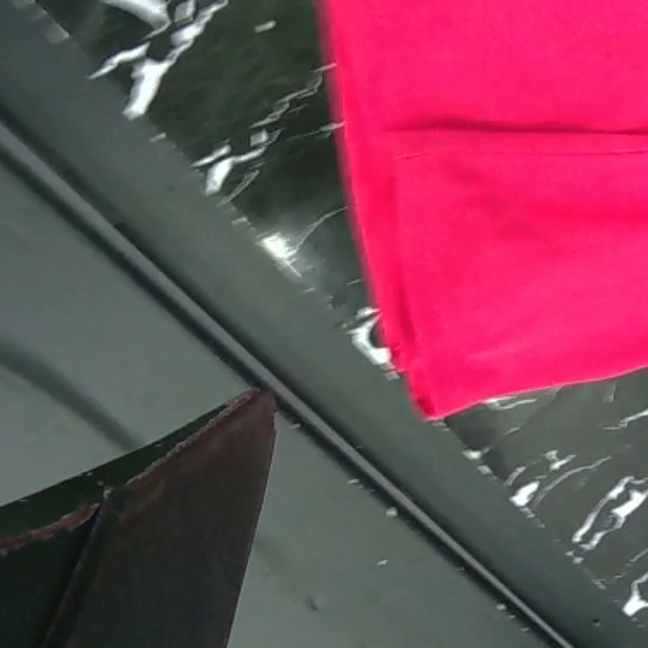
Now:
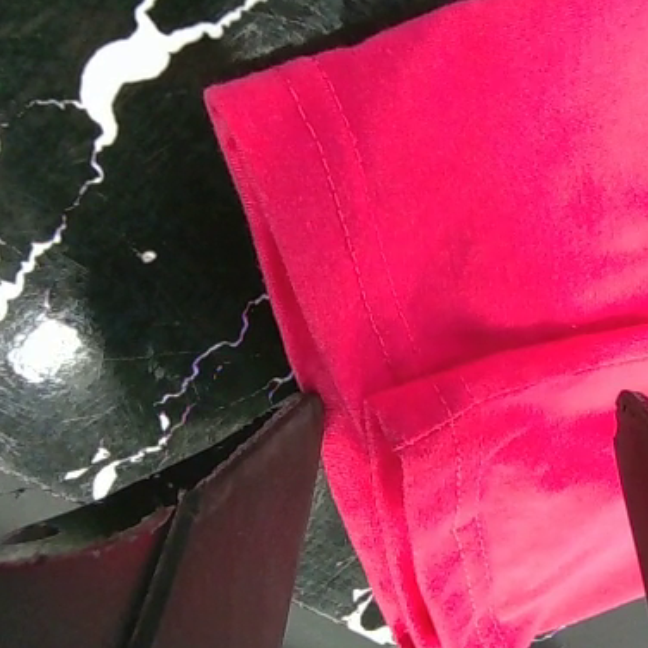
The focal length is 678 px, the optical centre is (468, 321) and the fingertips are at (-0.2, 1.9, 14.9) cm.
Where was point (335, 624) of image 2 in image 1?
[340, 332]
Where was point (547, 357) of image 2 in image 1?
[505, 136]
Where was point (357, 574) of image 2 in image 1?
[366, 289]
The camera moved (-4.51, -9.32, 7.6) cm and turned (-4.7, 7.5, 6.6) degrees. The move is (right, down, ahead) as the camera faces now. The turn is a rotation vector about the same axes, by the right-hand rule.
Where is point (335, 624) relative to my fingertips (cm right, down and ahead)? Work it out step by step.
In image 1: (340, 332)
Lens distortion: small
Corrected for the turn = (340, 332) rotated by (4.7, -7.5, -6.6) degrees = (244, 296)
Disparity in y = 296 - 624 = -328 px
Pixels from centre = 296 - 321 = -25 px
Depth = (focal length × move down - pixels from centre × move ahead) / disparity = (678 × (-9.32) - (-25) × 7.6) / (-328) = (-6318.96 - (-190)) / (-328) = -6128.96 / (-328) = 18.7 cm
Right of the camera = (x - centre x) × depth / focal length = (335 - 468) × 18.7 / 678 = -3.7 cm
Down from the camera = (y - centre y) × depth / focal length = (624 - 321) × 18.7 / 678 = 8.4 cm
Offset = (right, down, depth) - fingertips = (-3.7, 8.4, 18.7) - (-0.2, 1.9, 14.9) = (-3.5, 6.5, 3.8) cm
Between the fingers? no
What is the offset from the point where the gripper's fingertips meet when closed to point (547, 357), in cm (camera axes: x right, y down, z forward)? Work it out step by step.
In image 1: (505, 136)
Lens distortion: small
Corrected for the turn = (505, 136) rotated by (4.7, -7.5, -6.6) degrees = (391, 76)
Disparity in y = 76 - 357 = -281 px
Pixels from centre = 76 - 321 = -245 px
Depth = (focal length × move down - pixels from centre × move ahead) / disparity = (678 × (-9.32) - (-245) × 7.6) / (-281) = (-6318.96 - (-1862)) / (-281) = -4456.96 / (-281) = 15.9 cm
Right of the camera = (x - centre x) × depth / focal length = (547 - 468) × 15.9 / 678 = 1.9 cm
Down from the camera = (y - centre y) × depth / focal length = (357 - 321) × 15.9 / 678 = 0.8 cm
Offset = (right, down, depth) - fingertips = (1.9, 0.8, 15.9) - (-0.2, 1.9, 14.9) = (2.1, -1.1, 1.0) cm
Between the fingers? maybe
